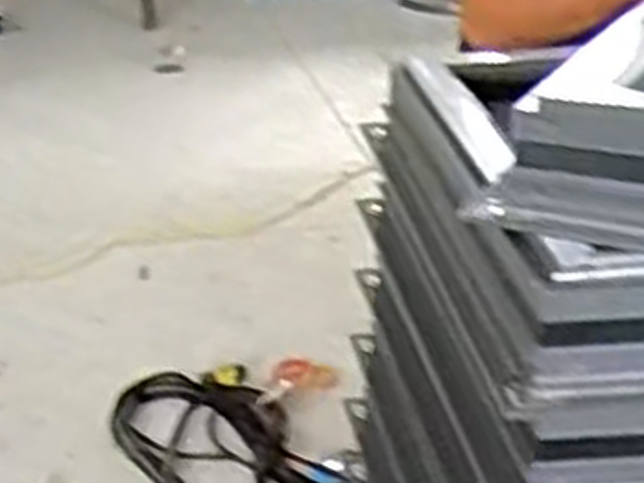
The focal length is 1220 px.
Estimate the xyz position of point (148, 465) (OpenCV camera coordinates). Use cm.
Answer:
(-25.4, 33.0, 176.6)

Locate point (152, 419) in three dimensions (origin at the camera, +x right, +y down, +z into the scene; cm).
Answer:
(-26.3, 27.7, 187.2)

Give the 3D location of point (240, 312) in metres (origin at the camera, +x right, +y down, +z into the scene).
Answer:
(-0.146, 0.128, 2.198)

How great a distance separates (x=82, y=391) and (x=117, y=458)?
18.6cm

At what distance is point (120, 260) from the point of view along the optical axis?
2.327 meters

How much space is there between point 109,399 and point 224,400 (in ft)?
0.602

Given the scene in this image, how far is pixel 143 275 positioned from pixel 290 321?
1.064ft

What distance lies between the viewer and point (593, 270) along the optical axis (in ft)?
2.474

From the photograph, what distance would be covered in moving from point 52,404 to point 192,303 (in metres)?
0.415

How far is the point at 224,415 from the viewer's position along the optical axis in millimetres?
1890

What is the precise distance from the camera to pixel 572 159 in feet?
2.670

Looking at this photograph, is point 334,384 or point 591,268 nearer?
point 591,268

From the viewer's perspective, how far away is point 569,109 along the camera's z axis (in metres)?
0.808

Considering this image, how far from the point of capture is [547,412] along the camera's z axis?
0.759 metres

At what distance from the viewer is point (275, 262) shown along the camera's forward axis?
2.292m

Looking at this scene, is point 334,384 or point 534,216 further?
point 334,384

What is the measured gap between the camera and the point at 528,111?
2.643 feet

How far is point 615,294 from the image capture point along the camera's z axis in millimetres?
757

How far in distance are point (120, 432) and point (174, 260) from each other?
0.562 m

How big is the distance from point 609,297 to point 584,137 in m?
0.110
